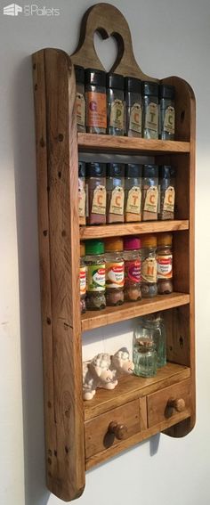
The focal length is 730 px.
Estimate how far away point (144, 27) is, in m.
1.242
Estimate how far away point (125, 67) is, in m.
1.193
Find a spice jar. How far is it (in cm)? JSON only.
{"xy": [83, 278], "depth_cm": 110.5}
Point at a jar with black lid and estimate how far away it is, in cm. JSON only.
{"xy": [80, 98], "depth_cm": 108.6}
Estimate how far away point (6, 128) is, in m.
1.058
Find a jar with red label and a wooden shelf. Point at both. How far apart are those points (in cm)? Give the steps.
Jar with red label: pixel (114, 272), depth ≈ 114.9 cm
Wooden shelf: pixel (128, 145), depth ≈ 110.8 cm
Difference across the image ≈ 19.4 cm
Depth difference = 114.9 − 110.8 = 4.1 cm
Total distance = √(difference across the image² + depth difference²) = √(19.4² + 4.1²) = 19.8 cm
